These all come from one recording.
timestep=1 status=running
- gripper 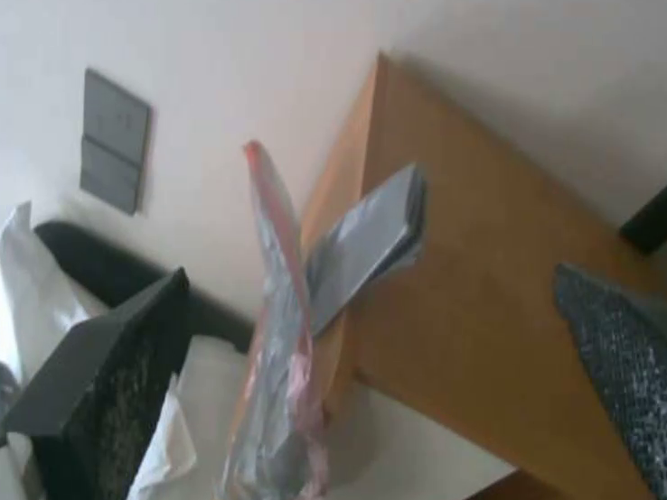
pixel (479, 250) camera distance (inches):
16.4
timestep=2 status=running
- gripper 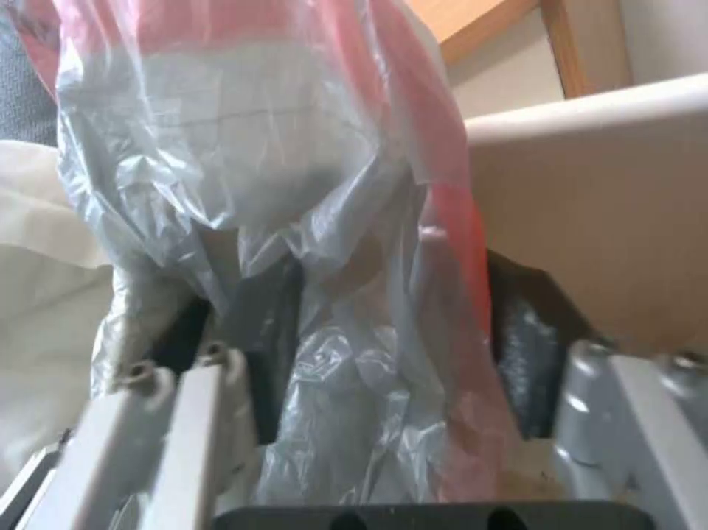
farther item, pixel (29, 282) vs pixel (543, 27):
pixel (29, 282)
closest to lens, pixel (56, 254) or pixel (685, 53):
pixel (56, 254)
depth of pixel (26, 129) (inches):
18.8
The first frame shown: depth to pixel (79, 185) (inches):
27.7
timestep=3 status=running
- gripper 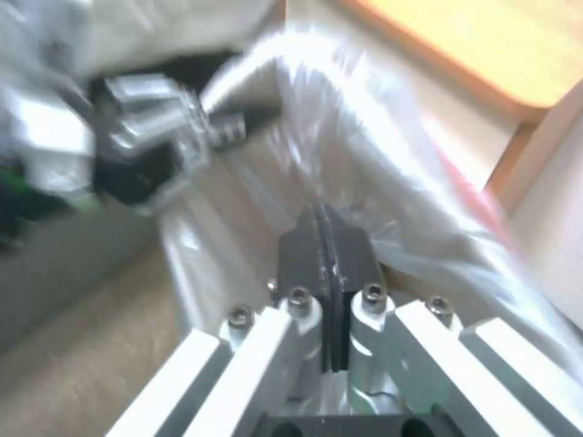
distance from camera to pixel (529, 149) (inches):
11.5
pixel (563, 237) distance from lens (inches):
22.3
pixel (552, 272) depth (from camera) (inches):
23.7
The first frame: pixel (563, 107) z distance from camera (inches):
20.8
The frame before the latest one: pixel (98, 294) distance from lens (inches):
14.2
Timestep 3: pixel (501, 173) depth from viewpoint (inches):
11.9
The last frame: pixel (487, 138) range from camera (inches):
11.9
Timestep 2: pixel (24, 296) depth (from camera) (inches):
12.4
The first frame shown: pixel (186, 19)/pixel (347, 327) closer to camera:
pixel (347, 327)
